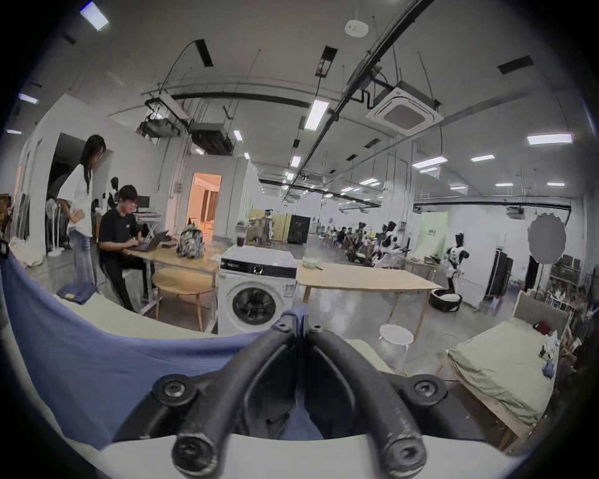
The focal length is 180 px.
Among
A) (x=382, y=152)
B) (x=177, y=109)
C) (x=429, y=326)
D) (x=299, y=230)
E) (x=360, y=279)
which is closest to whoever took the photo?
(x=360, y=279)

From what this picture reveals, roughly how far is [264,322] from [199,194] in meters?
6.44

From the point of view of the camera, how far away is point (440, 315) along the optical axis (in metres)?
2.39

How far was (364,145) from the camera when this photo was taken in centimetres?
690.7

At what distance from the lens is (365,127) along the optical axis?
18.020 ft

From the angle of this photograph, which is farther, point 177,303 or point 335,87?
point 335,87

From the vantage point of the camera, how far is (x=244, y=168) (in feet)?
19.02

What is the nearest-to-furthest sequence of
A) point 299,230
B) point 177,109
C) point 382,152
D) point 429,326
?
1. point 429,326
2. point 177,109
3. point 382,152
4. point 299,230

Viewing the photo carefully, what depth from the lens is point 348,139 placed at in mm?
6789

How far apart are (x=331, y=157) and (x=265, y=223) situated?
5291 mm

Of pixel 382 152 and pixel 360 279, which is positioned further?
pixel 382 152

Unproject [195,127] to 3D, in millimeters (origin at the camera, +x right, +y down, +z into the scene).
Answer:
(-3005, -3244, 3866)

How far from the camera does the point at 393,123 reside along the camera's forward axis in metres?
2.50

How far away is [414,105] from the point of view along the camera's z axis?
181.7cm

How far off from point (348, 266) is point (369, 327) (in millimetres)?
967

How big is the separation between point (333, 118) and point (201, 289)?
13.506 feet

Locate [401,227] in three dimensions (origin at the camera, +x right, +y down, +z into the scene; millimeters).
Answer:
(3791, -448, 5862)

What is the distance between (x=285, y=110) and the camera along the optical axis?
5275 millimetres

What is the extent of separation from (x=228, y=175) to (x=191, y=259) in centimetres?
522.2

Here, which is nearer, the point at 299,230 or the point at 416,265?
the point at 416,265

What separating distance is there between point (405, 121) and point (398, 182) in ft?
12.79

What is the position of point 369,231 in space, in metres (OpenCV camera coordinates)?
(2.798, -0.322, 6.733)

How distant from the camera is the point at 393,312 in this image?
2567 millimetres
